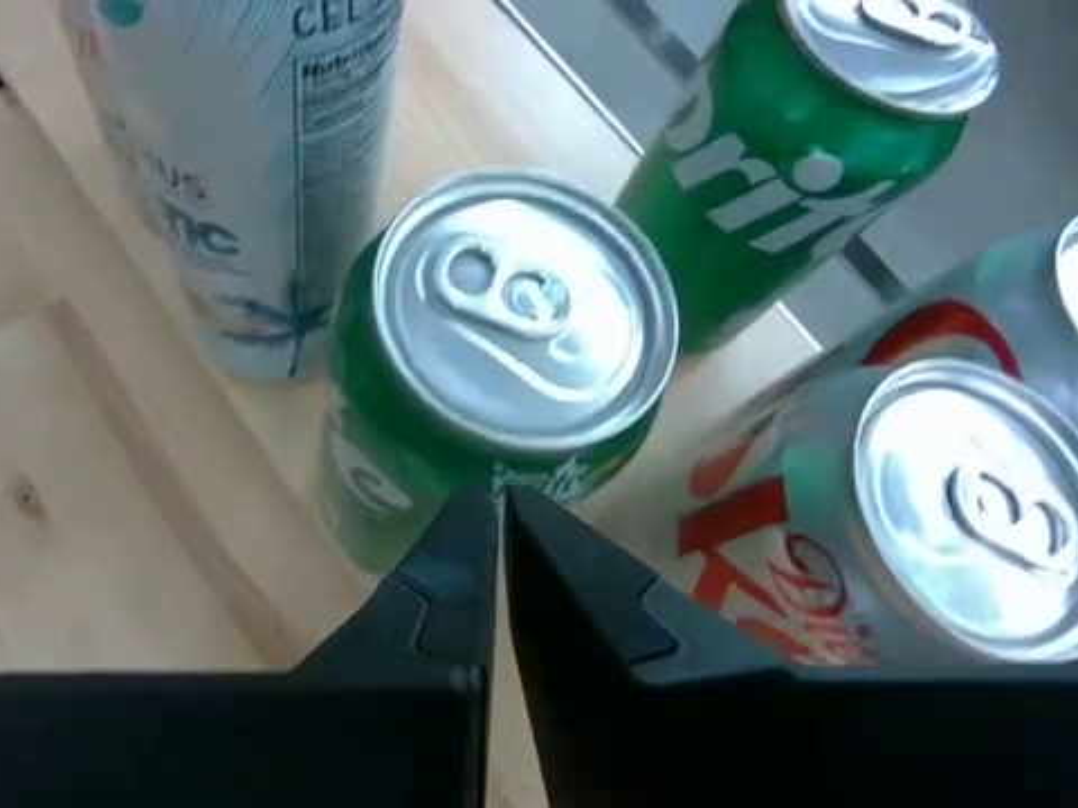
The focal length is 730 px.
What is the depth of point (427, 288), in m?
0.123
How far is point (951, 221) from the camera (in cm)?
153.6
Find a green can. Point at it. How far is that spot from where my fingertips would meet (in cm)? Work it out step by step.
Where the fingertips would meet: pixel (517, 522), depth ≈ 10.9 cm
Green can: pixel (841, 86), depth ≈ 16.3 cm
Forward = object depth - fingertip depth = 16.3 - 10.9 = 5.4 cm
Right of the fingertips ≈ 7.9 cm
Down from the fingertips ≈ -8.9 cm
Distance = √(forward² + right² + down²) = √(5.4² + 7.9² + (-8.9)²) = 13.1 cm
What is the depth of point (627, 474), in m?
0.250
